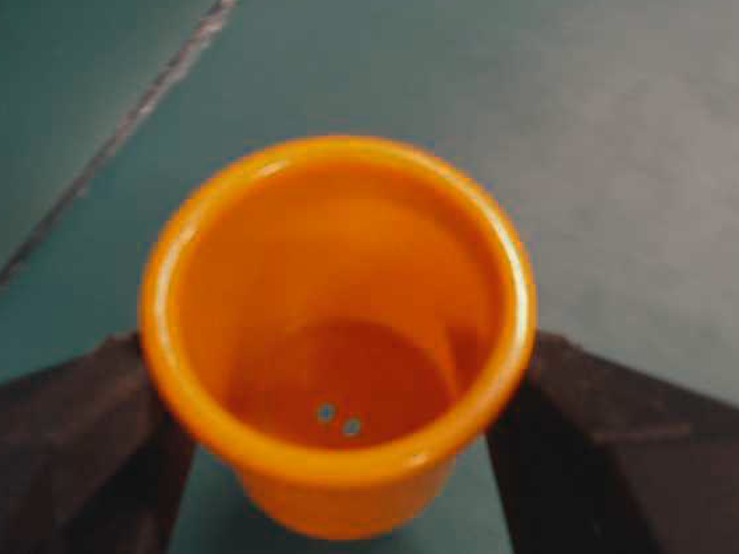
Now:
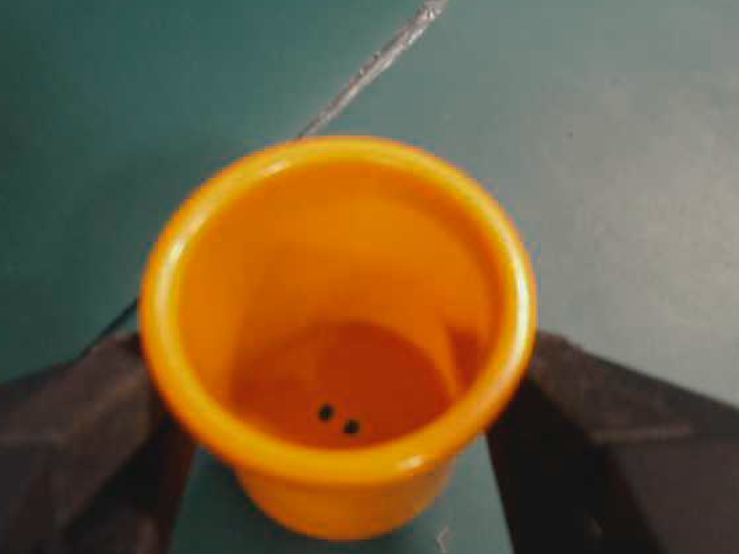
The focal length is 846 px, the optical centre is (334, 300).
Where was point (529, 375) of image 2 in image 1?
on the gripper
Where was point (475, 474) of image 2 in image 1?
hidden
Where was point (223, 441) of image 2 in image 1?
moved
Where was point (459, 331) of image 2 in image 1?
moved
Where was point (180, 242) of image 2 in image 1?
moved
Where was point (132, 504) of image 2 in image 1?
on the gripper
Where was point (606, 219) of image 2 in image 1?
hidden
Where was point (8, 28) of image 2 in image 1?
out of view
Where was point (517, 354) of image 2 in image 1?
moved
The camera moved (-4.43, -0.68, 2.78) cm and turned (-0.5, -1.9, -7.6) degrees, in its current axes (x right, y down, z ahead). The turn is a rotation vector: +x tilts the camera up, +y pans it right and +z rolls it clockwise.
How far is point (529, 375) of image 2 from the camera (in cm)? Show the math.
In image 1: it moves with the camera, so can't triangulate
Depth by eye ≈ 11.8 cm
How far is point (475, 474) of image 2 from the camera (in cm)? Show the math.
In image 1: hidden, so can't triangulate
Depth by eye ≈ 15.1 cm
